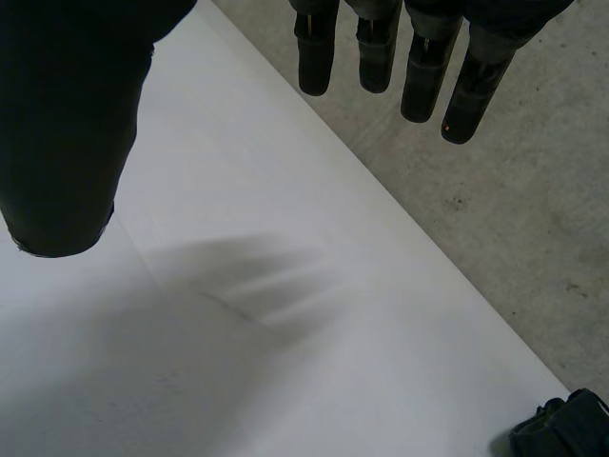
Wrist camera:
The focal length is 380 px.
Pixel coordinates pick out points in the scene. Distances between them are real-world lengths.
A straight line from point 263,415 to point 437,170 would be 556 mm long.
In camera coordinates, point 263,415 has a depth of 177 mm.
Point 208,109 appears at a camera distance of 390 mm.
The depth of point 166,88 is 361 mm.
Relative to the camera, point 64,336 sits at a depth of 144 mm.
